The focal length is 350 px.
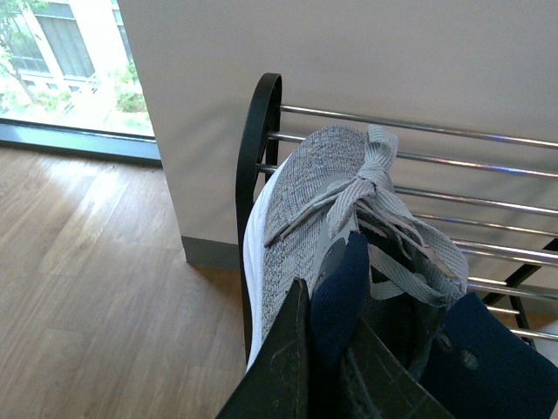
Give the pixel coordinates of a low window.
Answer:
[61, 70]

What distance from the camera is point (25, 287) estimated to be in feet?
2.570

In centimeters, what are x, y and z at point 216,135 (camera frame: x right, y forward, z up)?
(-9.1, 50.8, 11.5)

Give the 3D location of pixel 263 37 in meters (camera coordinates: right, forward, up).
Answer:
(-0.017, 0.391, 0.199)

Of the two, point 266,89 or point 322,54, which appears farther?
point 322,54

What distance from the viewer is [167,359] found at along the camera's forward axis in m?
0.695

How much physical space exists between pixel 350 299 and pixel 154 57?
0.452m

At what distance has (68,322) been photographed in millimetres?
732

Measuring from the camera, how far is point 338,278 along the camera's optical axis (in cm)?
7.2

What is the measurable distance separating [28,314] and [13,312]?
0.034m

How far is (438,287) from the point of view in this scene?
13.4cm

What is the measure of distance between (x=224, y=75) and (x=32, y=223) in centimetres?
78.3

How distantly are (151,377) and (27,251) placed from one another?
471mm

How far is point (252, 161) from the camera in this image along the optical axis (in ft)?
0.945

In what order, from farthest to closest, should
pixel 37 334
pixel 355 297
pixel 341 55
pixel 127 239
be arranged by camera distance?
1. pixel 127 239
2. pixel 37 334
3. pixel 341 55
4. pixel 355 297

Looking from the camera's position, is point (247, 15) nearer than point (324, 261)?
No

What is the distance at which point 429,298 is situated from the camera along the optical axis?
0.131 meters

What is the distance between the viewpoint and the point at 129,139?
1.133m
